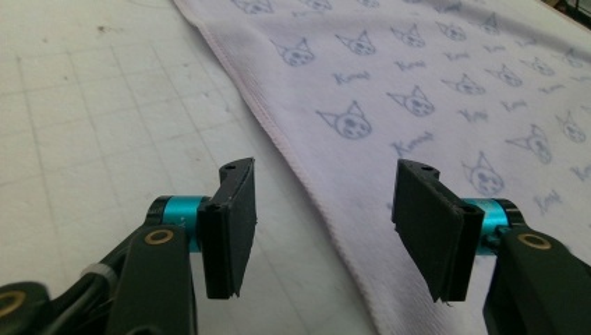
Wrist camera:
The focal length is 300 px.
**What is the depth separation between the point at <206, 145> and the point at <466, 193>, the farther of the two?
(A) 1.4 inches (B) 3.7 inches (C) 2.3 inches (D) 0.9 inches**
(D) 0.9 inches

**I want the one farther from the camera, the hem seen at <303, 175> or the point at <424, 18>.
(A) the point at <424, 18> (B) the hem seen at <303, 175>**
(A) the point at <424, 18>

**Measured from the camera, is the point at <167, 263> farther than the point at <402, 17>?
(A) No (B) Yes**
(A) No

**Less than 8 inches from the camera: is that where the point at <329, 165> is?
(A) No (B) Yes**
(B) Yes

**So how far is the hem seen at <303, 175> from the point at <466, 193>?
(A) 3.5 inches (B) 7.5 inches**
(A) 3.5 inches

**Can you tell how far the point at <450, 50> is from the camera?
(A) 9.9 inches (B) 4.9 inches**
(A) 9.9 inches

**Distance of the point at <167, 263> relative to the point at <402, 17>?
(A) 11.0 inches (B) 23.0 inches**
(A) 11.0 inches

